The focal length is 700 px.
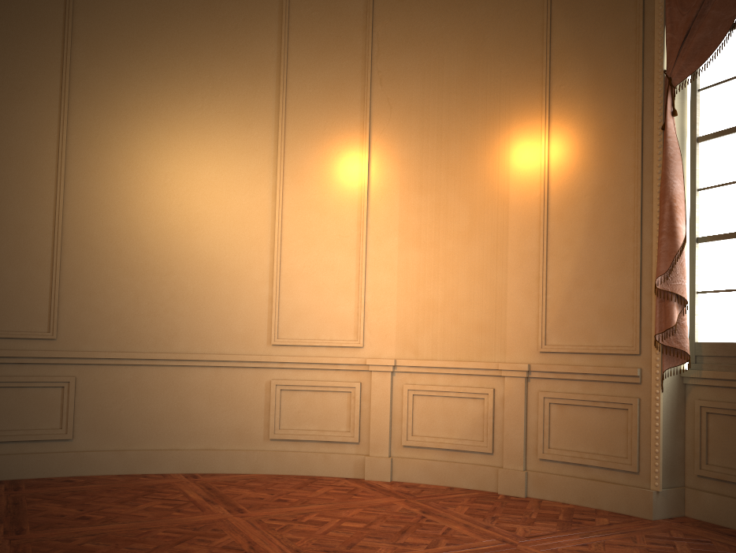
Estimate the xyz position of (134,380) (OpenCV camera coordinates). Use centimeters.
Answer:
(-172, 77, 522)

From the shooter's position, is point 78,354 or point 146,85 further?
point 146,85

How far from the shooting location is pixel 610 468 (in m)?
4.22

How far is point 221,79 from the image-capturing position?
5533 millimetres

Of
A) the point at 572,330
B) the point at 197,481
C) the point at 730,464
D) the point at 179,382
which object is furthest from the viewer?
the point at 179,382

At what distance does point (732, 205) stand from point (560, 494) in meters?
2.06

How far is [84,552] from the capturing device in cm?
321

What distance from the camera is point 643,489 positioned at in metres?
4.02

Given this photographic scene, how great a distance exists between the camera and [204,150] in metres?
5.47

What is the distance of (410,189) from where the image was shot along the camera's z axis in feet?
17.2

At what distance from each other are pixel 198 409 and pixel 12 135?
2324 mm

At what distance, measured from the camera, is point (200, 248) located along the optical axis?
539cm

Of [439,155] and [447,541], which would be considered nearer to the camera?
[447,541]

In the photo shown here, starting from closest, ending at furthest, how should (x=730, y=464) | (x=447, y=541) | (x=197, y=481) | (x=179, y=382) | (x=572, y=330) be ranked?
(x=447, y=541), (x=730, y=464), (x=572, y=330), (x=197, y=481), (x=179, y=382)

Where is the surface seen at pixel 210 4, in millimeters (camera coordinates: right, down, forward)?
(-1213, -2091, 5581)

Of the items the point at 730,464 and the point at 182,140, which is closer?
the point at 730,464

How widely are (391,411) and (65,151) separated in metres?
3.01

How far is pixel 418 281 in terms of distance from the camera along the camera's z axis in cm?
514

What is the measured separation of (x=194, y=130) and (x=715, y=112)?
12.0 ft

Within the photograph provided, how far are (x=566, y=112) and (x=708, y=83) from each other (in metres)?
0.88

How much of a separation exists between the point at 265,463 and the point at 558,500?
2.16 metres

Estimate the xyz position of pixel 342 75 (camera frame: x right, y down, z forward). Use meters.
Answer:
(-0.19, -1.54, 5.48)

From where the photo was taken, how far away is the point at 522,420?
15.1 ft
